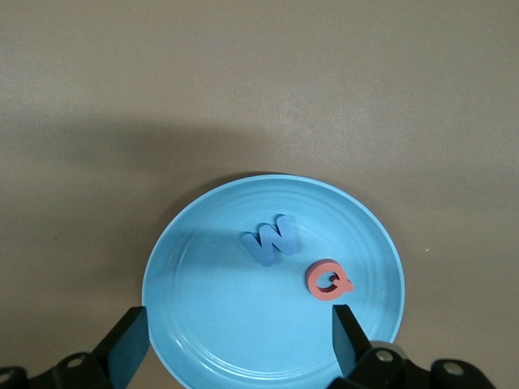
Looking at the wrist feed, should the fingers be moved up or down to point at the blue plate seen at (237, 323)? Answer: down
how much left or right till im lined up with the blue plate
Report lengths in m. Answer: left by 0.008 metres
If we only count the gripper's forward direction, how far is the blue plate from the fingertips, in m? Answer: 0.088 metres
